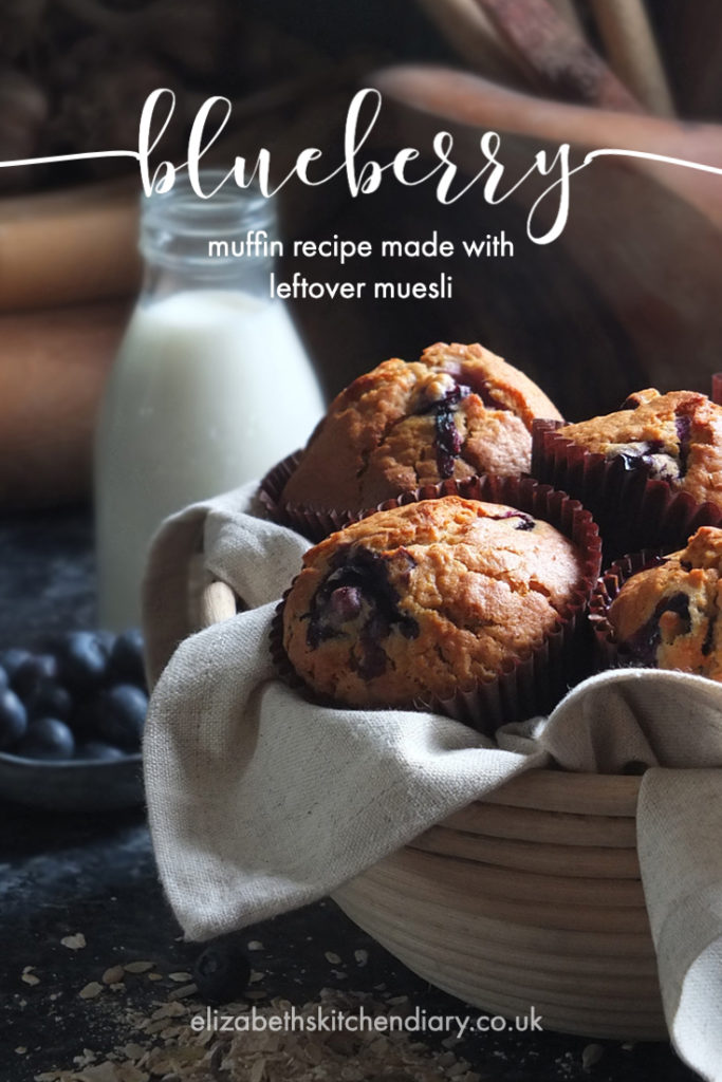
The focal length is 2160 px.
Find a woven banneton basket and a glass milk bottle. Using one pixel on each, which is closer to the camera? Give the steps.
Woven banneton basket: pixel (515, 897), depth: about 46.2 cm
Glass milk bottle: pixel (192, 379), depth: about 70.0 cm
Compare the depths: 46.2 < 70.0
Closer: woven banneton basket
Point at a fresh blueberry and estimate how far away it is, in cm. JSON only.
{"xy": [123, 716], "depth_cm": 62.4}
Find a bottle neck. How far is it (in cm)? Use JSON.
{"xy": [207, 239], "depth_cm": 69.5}
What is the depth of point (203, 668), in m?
0.501
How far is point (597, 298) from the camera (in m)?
0.798
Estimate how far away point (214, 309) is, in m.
0.707
